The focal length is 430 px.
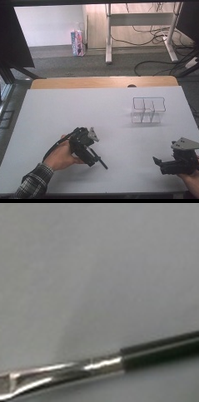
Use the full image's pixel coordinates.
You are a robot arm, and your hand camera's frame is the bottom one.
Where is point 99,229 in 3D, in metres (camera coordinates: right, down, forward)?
(0.001, -0.023, 0.139)

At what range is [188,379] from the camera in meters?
0.126

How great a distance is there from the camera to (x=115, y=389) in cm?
12.9

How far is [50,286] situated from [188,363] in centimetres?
4.9

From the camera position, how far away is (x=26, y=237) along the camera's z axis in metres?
0.143

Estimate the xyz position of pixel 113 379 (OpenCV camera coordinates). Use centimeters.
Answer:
(0.4, 2.3, 13.0)

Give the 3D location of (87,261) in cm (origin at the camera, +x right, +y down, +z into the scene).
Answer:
(-0.3, -1.3, 13.8)

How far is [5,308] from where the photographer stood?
0.458 feet

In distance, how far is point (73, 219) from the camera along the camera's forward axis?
141mm

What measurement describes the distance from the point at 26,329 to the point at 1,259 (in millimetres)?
25

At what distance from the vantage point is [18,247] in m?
0.143

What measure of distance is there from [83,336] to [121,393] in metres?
0.021

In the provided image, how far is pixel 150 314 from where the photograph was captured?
0.430ft

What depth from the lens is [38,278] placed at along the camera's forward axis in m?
0.140

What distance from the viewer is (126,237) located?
0.449 feet
